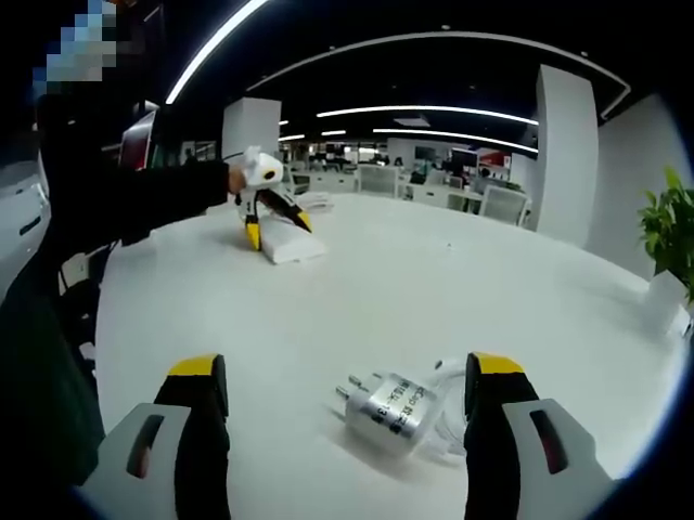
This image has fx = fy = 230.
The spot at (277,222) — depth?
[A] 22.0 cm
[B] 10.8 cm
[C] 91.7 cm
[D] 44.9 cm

D

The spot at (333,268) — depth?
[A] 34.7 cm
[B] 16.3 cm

A

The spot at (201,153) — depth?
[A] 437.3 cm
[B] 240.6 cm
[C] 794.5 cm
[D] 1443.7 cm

A

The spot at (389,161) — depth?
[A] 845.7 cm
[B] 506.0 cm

B

